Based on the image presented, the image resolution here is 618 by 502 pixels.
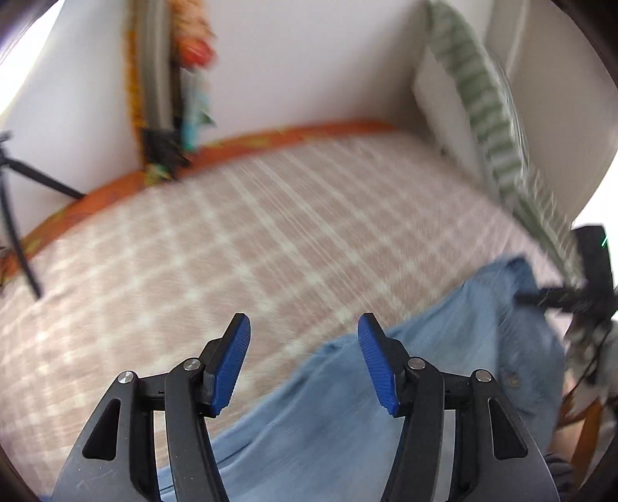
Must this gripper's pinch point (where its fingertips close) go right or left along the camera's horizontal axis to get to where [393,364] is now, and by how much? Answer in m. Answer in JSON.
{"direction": "right", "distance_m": 0.031}

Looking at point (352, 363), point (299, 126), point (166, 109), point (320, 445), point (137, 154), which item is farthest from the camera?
point (299, 126)

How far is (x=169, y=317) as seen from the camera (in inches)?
6.94

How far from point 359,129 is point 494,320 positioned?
46.9cm

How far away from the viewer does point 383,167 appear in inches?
14.61

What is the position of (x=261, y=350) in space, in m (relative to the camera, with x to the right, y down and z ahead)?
(-0.034, 0.073, 0.173)

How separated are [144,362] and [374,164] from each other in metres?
0.416

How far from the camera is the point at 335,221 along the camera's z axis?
0.889 ft

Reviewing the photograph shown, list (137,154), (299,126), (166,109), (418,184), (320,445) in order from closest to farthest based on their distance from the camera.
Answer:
(320,445) < (166,109) < (137,154) < (418,184) < (299,126)

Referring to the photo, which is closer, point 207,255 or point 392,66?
point 207,255

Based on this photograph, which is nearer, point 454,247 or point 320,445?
point 320,445

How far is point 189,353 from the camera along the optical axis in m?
0.162

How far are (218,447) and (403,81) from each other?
2.272 feet

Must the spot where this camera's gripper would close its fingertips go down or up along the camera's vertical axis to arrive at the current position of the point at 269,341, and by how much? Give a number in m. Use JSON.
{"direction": "down", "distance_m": 0.032}

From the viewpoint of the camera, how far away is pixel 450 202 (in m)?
0.344

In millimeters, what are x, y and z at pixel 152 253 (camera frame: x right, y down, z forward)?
(-160, -4, 211)

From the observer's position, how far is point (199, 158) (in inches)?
12.85

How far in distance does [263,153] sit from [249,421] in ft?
1.169

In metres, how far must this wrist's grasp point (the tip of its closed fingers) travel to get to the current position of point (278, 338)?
0.063

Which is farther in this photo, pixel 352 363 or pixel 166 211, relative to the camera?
pixel 166 211

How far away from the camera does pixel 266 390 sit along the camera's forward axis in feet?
0.505

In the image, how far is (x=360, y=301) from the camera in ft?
0.695

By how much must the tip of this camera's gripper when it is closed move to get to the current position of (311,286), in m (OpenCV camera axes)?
(0.005, -0.008, 0.084)

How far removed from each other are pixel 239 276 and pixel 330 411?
0.456ft

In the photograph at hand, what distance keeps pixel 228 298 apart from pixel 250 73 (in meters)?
0.351

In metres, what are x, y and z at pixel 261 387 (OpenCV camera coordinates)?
(-0.033, 0.096, 0.155)

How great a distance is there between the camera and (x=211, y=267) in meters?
0.212
